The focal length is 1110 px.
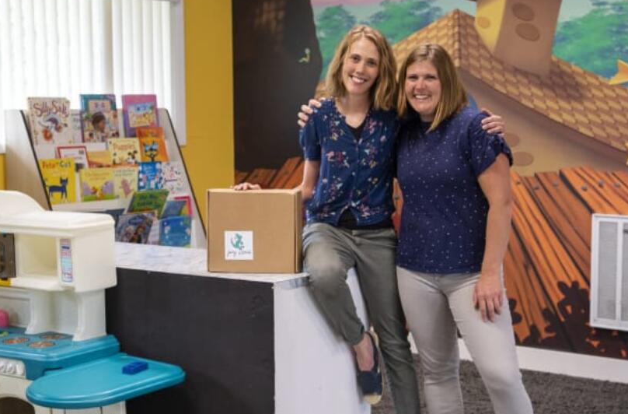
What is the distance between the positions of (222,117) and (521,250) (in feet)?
5.74

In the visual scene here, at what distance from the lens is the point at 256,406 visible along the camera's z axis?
3022mm

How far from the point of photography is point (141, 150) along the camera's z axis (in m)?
5.02

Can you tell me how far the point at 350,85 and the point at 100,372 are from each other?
105 cm

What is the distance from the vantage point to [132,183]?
493 cm

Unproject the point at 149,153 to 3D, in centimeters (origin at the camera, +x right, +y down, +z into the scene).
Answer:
(-75, -24, 506)

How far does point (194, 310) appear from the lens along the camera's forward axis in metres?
3.14

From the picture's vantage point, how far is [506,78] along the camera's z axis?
4837 millimetres

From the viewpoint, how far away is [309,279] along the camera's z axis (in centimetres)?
305

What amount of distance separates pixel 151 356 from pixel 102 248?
13.6 inches

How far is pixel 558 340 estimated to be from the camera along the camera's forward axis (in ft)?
15.6

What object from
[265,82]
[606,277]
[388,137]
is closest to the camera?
[388,137]

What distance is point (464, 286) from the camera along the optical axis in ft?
9.76

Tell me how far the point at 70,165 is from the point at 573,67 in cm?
215

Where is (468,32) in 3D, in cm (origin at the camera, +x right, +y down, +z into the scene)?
(68, -77, 494)

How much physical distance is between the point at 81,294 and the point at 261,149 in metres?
2.54

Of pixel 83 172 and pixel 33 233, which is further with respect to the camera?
pixel 83 172

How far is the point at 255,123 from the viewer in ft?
18.7

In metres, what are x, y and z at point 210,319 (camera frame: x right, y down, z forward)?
(-0.29, 0.31, 3.10)

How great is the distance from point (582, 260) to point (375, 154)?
187 centimetres

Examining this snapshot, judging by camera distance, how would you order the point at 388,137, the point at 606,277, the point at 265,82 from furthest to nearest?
the point at 265,82, the point at 606,277, the point at 388,137

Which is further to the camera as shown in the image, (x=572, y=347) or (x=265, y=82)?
(x=265, y=82)

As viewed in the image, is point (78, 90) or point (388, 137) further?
point (78, 90)
